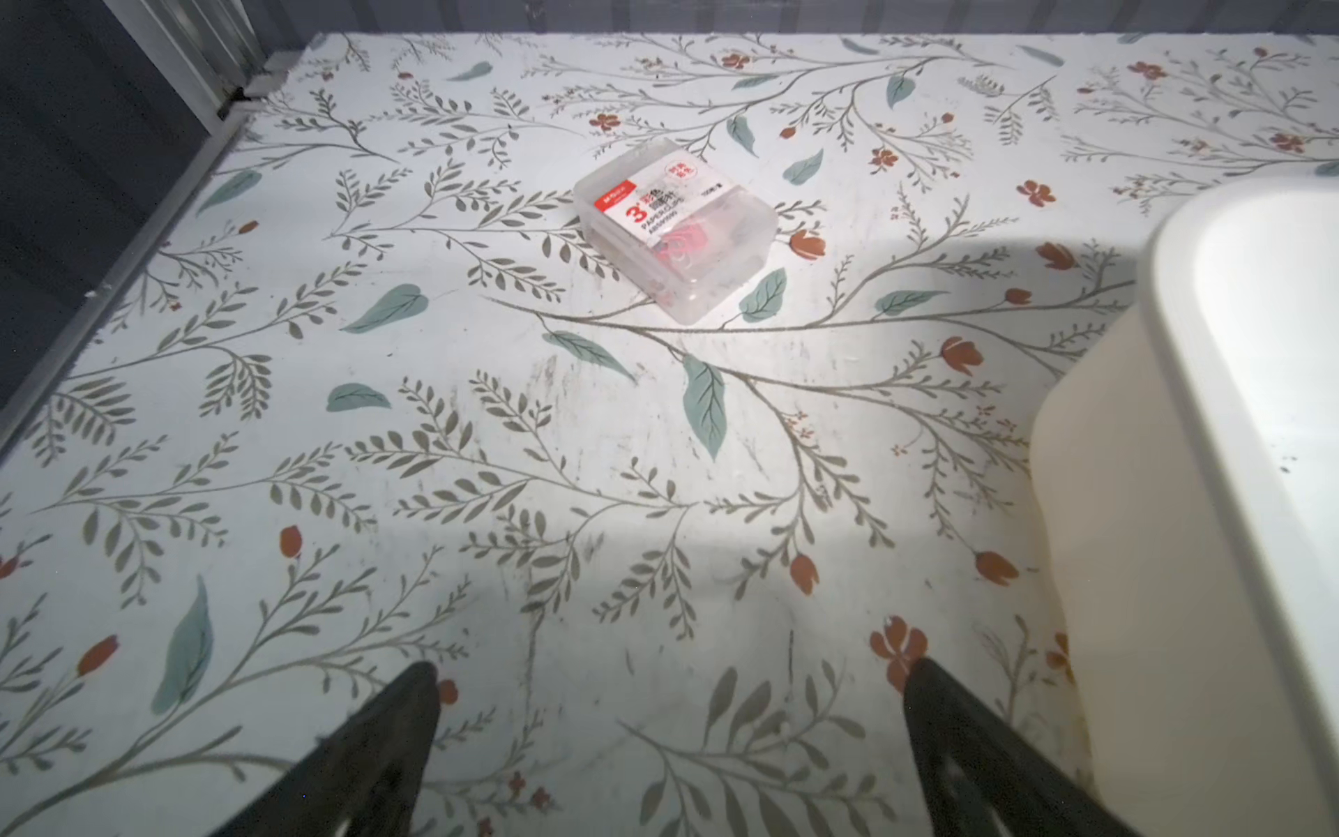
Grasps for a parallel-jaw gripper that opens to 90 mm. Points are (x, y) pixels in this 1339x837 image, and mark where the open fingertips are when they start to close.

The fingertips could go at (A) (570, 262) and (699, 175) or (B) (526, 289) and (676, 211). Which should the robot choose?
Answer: A

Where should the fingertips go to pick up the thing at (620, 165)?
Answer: [[594, 280], [781, 236]]

